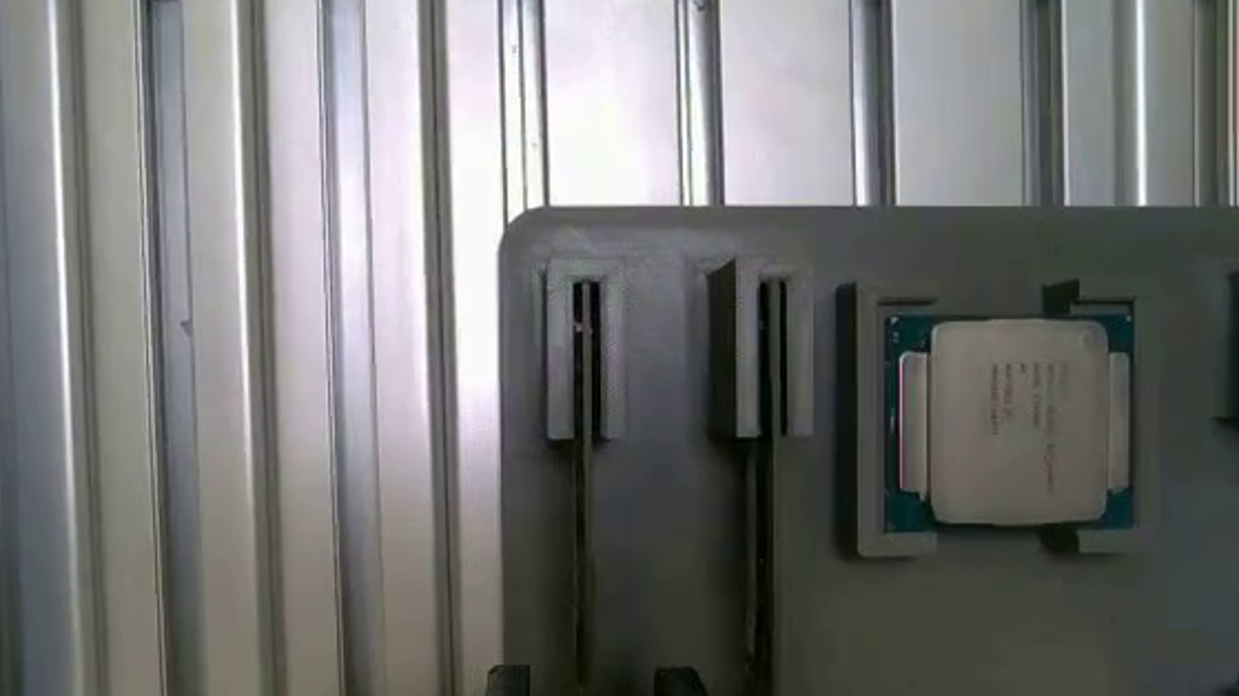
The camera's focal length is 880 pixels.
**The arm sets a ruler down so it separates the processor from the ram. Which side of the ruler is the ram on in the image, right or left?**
Left

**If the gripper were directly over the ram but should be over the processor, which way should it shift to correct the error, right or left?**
Right

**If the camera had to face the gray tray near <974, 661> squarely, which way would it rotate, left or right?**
Right

